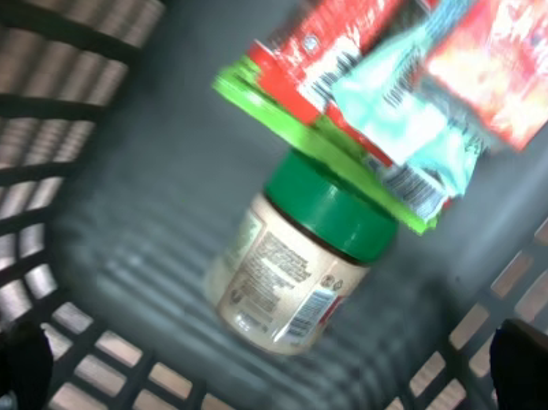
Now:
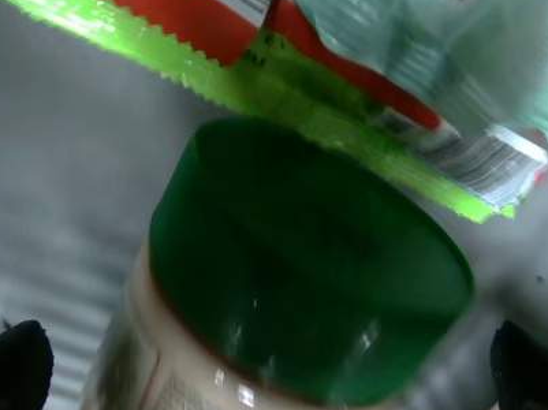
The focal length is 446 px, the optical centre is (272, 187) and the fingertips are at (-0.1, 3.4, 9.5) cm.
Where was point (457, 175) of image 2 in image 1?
[403, 195]
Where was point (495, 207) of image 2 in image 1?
[425, 218]
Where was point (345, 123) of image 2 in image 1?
[351, 163]
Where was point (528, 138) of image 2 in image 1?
[433, 177]
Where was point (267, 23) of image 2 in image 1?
[324, 112]
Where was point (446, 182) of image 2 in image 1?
[400, 202]
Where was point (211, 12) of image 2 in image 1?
[305, 104]
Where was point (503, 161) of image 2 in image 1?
[424, 188]
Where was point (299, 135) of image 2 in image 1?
[330, 168]
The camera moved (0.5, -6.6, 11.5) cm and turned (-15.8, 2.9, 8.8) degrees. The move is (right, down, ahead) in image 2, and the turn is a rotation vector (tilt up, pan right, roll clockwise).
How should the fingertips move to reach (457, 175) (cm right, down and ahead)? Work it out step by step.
Same point in image 1: (403, 195)
Lens distortion: small
Without the rotation = (403, 195) rotated by (15.8, -2.9, -8.8) degrees = (373, 51)
Parallax in y = 51 − 175 = -124 px
Pixels from centre = 51 − 187 = -136 px
Depth = (focal length × move down − pixels from centre × move ahead) ÷ parallax = (446 × (-6.6) − (-136) × 11.5) ÷ (-124) = (-2943.6 − (-1564)) ÷ (-124) = -1379.6 ÷ (-124) = 11.1 cm
Right of the camera = (x − centre x) × depth ÷ focal length = (457 − 272) × 11.1 ÷ 446 = 4.6 cm
Down from the camera = (y − centre y) × depth ÷ focal length = (175 − 187) × 11.1 ÷ 446 = -0.3 cm
Offset = (right, down, depth) − fingertips = (4.6, -0.3, 11.1) − (-0.1, 3.4, 9.5) = (4.7, -3.7, 1.6) cm
Would closing now pinch that exact spot? no
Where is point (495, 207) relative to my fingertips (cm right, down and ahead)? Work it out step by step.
Same point in image 1: (425, 218)
Lens distortion: small
Without the rotation = (425, 218) rotated by (15.8, -2.9, -8.8) degrees = (397, 72)
Parallax in y = 72 − 207 = -135 px
Pixels from centre = 72 − 187 = -115 px
Depth = (focal length × move down − pixels from centre × move ahead) ÷ parallax = (446 × (-6.6) − (-115) × 11.5) ÷ (-135) = (-2943.6 − (-1322.5)) ÷ (-135) = -1621.1 ÷ (-135) = 12.0 cm
Right of the camera = (x − centre x) × depth ÷ focal length = (495 − 272) × 12.0 ÷ 446 = 6.0 cm
Down from the camera = (y − centre y) × depth ÷ focal length = (207 − 187) × 12.0 ÷ 446 = 0.5 cm
Offset = (right, down, depth) − fingertips = (6.0, 0.5, 12.0) − (-0.1, 3.4, 9.5) = (6.1, -2.9, 2.5) cm
Would closing now pinch that exact spot? no
